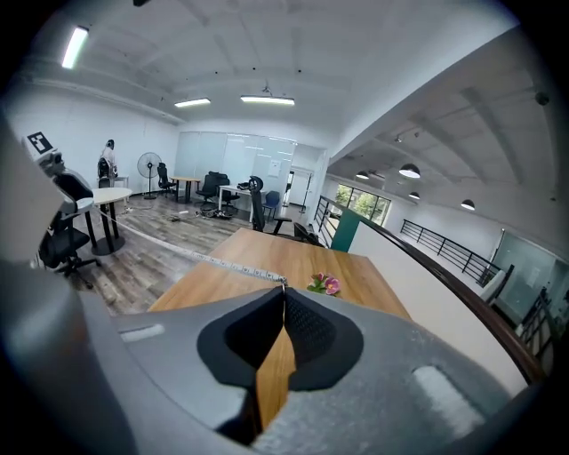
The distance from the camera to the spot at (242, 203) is four hundred eleven centimetres.
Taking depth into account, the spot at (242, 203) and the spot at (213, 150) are two hundred two centimetres apart.
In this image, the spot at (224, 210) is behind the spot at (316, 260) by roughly two hundred eighty-two centimetres.
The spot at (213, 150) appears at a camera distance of three hundred seventy-seven centimetres.
